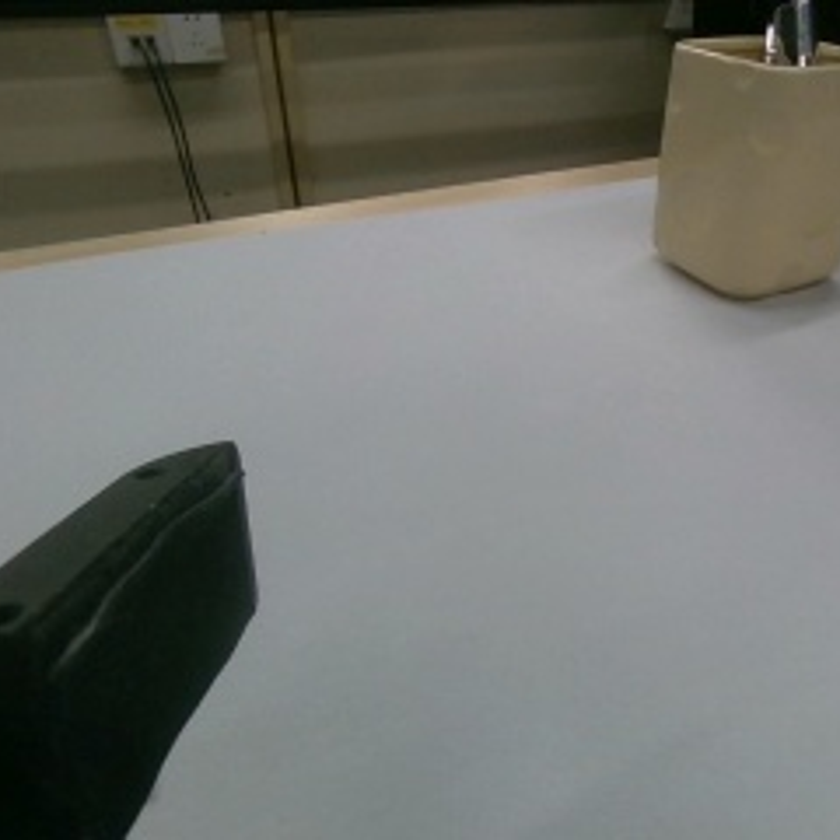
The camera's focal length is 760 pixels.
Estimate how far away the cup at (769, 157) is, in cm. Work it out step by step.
Physical span ≈ 10.0 cm
Edge pixels: (751, 295), (781, 69)
Span in pixels = √((781 − 751)² + (295 − 69)²) = 228 px
Distance from the camera = focal length × physical span / span in pixels = 760 × 10.0 / 228 = 33.3 cm
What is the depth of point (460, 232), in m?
0.438
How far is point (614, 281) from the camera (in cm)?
39.2
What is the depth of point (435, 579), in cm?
22.0
